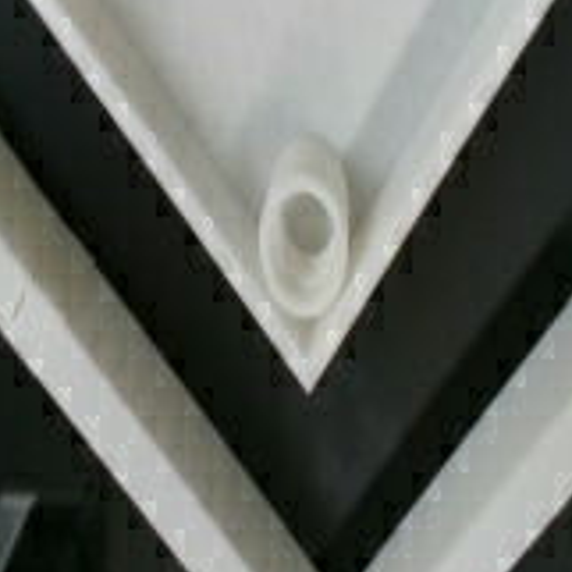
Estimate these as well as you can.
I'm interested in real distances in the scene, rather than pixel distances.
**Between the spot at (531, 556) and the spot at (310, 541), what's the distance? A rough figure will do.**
Close to 103 millimetres.

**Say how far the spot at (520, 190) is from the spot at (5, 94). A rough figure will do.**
Around 207 millimetres, point to point.

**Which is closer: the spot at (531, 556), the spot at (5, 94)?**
Pretty sure it's the spot at (5, 94).

